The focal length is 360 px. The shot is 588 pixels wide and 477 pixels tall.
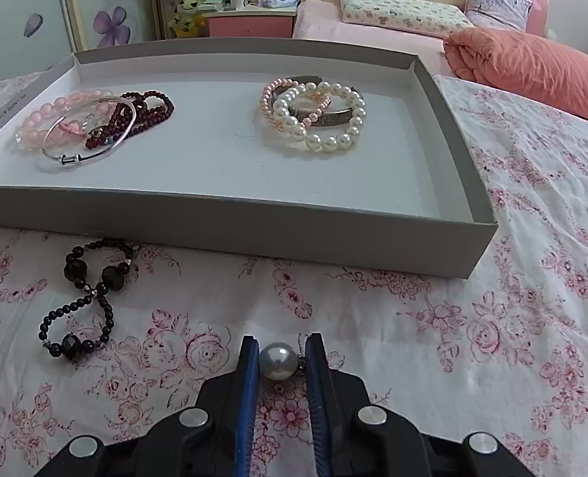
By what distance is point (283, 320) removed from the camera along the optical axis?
0.446 ft

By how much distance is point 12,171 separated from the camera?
0.651 ft

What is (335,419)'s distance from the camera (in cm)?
7.6

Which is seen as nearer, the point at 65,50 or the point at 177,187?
the point at 177,187

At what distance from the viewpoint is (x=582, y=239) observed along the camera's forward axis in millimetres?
175

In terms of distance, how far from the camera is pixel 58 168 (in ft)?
0.649

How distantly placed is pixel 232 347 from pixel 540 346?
132mm

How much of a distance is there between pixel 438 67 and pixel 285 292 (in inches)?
51.14

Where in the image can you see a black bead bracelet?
[87, 299]

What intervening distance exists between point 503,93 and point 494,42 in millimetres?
792

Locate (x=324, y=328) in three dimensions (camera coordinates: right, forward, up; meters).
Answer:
(0.012, 0.134, -0.034)

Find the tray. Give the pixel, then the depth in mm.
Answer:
[223,228], 141 mm

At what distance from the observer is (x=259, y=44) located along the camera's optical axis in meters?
0.272

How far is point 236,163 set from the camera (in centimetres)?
20.0

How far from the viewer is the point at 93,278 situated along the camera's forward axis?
0.473 ft

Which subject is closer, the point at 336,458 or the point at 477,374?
the point at 336,458

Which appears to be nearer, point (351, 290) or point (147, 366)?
point (147, 366)

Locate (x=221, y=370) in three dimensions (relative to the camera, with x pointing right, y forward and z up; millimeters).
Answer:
(-26, 121, -47)
